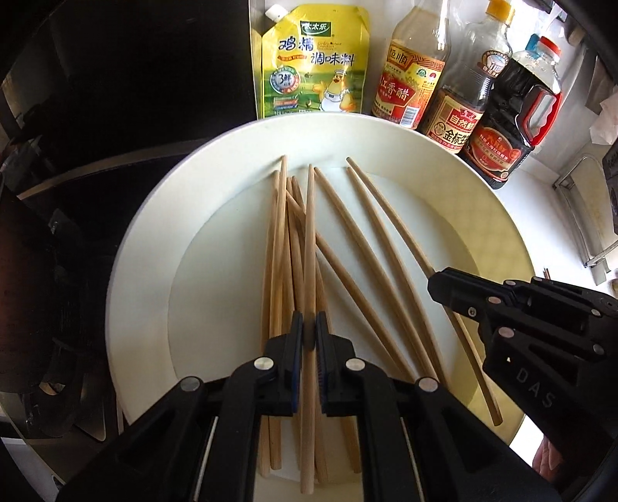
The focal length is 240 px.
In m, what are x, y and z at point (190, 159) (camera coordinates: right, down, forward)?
(-0.080, -0.067, 0.136)

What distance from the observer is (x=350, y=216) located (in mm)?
185

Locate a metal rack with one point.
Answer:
[579, 216]

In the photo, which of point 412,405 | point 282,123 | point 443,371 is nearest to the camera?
point 412,405

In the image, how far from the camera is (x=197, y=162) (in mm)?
142

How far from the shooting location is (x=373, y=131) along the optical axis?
174 millimetres

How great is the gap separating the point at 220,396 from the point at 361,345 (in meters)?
0.105

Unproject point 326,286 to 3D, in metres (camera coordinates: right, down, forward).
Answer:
(0.013, 0.019, 0.164)

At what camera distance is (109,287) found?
9.6 centimetres

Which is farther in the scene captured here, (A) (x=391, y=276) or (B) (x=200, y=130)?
(B) (x=200, y=130)

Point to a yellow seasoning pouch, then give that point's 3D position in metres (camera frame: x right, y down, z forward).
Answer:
(313,62), at (0.006, -0.227, 0.204)

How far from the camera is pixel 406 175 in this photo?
0.645 feet

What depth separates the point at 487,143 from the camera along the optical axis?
0.704 feet

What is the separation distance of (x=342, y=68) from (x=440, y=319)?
280 millimetres

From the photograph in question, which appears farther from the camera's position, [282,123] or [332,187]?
[332,187]

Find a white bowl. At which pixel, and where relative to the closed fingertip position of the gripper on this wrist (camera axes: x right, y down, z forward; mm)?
(147, 247), offset (-103, -42, -5)

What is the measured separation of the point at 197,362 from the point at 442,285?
0.533ft

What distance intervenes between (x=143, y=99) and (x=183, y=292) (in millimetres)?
227

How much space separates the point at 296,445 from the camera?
0.117m

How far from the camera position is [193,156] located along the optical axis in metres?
0.137
